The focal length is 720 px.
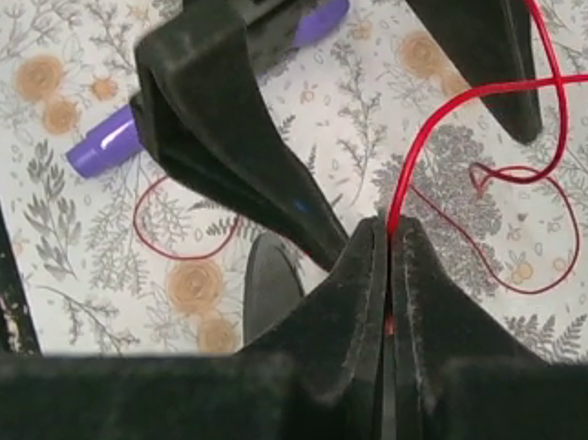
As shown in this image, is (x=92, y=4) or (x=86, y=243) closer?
(x=86, y=243)

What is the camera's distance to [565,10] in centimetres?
51.6

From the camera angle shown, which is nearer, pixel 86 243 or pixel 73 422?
pixel 73 422

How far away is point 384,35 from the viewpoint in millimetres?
539

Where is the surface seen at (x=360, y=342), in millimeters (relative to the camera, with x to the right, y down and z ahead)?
(8, 14, 85)

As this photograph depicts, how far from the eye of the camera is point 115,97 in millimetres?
571

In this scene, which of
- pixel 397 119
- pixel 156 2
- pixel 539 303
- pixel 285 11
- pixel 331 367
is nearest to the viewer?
pixel 331 367

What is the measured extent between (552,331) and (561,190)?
3.83 inches

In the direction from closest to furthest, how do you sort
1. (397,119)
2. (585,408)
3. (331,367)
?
(585,408) → (331,367) → (397,119)

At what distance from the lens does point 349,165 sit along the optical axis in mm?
521

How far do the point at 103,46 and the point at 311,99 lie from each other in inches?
6.96

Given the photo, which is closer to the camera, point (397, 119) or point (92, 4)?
point (397, 119)

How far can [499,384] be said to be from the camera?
0.110 feet

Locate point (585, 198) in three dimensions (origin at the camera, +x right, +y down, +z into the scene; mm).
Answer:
(204, -14, 482)

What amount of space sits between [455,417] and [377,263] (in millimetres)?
81

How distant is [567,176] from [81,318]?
0.355m

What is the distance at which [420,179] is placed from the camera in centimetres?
50.8

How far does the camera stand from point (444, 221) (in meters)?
0.498

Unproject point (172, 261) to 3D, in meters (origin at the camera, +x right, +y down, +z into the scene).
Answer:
(-0.084, 0.028, 0.530)

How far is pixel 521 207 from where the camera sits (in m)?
0.489

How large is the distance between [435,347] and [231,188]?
15.7 centimetres

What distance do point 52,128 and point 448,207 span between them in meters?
0.308

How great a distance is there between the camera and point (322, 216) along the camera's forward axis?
0.212 m
